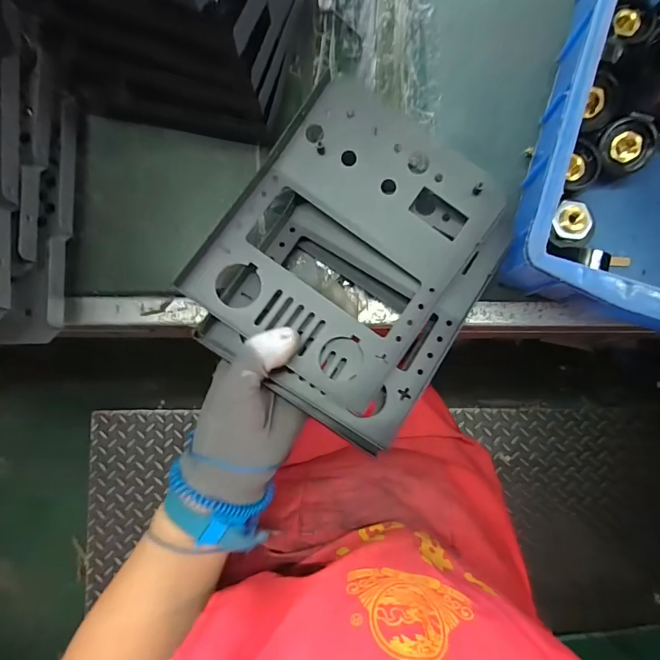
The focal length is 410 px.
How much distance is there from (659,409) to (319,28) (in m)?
1.10

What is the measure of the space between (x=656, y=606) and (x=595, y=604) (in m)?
0.14

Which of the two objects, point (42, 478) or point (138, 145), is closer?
point (138, 145)

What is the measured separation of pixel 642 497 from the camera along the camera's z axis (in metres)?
0.97

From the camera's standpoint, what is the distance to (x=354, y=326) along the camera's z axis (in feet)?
0.94

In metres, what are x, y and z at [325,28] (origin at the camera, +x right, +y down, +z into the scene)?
(-0.002, -0.242, 0.345)

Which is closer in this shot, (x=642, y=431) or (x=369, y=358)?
(x=369, y=358)

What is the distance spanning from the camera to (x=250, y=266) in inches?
11.49

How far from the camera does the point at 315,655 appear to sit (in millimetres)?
220

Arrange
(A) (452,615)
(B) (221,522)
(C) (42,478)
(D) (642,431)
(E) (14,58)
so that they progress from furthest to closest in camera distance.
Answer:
(C) (42,478)
(D) (642,431)
(E) (14,58)
(B) (221,522)
(A) (452,615)

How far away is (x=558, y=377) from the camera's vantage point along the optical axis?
3.333ft

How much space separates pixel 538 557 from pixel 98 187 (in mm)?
1244

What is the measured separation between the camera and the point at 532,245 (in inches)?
9.36

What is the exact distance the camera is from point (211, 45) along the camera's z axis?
0.25 metres

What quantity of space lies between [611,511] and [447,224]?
109.4 centimetres

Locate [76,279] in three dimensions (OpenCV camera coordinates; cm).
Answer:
(-19.7, -3.8, 33.8)

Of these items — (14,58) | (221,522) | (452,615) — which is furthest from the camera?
(14,58)

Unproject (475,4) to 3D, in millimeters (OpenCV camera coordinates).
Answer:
(121, -267, 345)

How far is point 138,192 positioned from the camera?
1.120 feet

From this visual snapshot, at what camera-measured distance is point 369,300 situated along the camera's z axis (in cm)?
32.7

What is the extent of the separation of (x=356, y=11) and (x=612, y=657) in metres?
1.35

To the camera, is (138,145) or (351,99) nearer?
(351,99)

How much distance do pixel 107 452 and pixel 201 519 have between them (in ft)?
3.11
